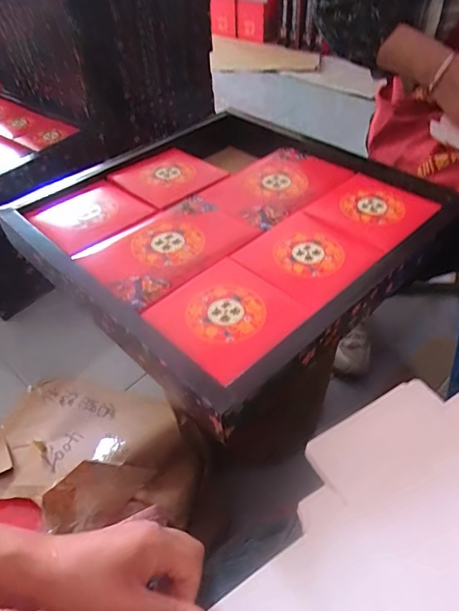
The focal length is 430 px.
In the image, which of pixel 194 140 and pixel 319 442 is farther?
pixel 194 140

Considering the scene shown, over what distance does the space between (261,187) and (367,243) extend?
0.181 meters

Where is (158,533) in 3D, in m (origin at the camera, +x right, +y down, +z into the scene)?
(-0.048, 0.153, 0.288)

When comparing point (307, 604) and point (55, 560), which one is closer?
point (55, 560)

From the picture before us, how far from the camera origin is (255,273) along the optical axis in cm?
47.5

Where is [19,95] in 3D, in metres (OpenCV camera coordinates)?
(-0.606, -0.607, 1.260)

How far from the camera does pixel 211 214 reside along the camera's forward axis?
1.875 ft

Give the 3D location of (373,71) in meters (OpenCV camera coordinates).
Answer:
(0.268, -0.435, 0.821)

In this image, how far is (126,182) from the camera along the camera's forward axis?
26.31 inches

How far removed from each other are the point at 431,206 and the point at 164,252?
1.105ft

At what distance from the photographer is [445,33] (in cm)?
71.2

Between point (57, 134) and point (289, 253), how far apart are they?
0.953 meters

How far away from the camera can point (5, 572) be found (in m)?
0.257

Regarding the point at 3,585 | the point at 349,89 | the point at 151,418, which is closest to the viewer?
the point at 3,585

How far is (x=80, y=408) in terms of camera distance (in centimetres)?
71.2

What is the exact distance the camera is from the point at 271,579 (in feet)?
0.977

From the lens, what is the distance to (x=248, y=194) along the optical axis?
1.953ft

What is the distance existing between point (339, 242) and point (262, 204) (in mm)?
122

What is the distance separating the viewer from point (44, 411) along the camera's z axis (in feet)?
2.349

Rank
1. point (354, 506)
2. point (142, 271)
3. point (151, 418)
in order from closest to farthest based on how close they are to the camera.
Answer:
point (354, 506) → point (142, 271) → point (151, 418)

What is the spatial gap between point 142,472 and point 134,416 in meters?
0.115

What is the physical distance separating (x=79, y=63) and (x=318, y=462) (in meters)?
1.170

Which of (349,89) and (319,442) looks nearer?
(319,442)
